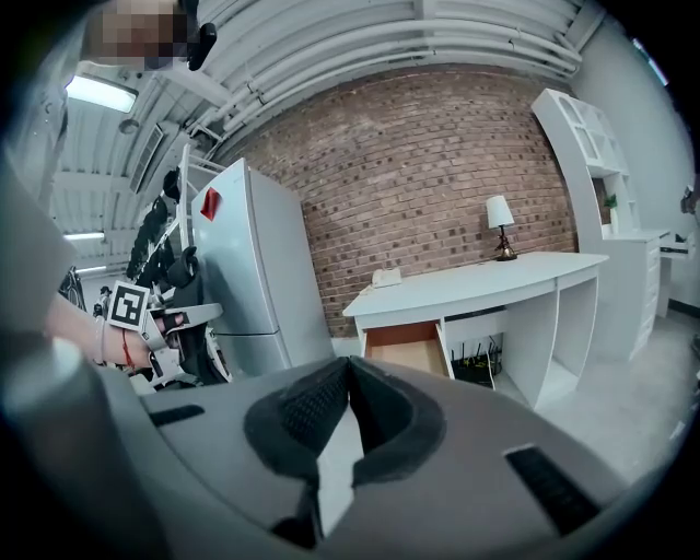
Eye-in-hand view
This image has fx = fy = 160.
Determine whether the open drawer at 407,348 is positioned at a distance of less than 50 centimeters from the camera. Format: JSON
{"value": false}

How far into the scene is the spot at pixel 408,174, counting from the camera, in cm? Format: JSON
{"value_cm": 94.9}

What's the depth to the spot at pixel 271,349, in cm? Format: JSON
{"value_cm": 67.7}

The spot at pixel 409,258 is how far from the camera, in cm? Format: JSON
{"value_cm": 103.5}

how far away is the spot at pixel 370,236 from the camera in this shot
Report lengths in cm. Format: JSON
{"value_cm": 108.2}

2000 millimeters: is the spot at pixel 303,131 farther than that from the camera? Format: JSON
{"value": false}

